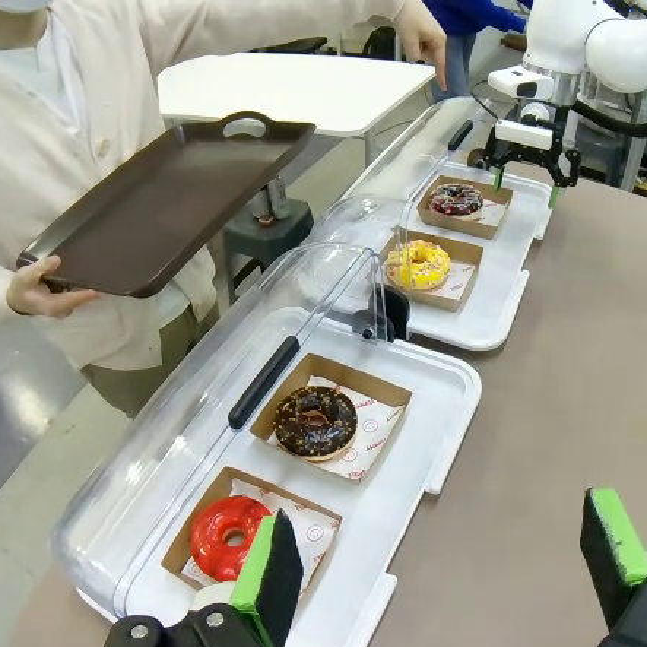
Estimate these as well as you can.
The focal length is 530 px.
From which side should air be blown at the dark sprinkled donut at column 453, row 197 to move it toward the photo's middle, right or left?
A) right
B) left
A

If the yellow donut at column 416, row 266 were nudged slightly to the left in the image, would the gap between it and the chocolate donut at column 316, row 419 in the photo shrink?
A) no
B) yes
B

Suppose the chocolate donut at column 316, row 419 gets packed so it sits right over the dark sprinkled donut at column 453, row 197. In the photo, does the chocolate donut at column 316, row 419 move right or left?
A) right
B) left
A

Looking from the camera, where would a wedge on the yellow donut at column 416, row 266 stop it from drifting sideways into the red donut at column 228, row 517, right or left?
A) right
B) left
B

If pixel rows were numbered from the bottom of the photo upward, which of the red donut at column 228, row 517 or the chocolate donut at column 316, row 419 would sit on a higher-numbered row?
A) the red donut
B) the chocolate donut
B

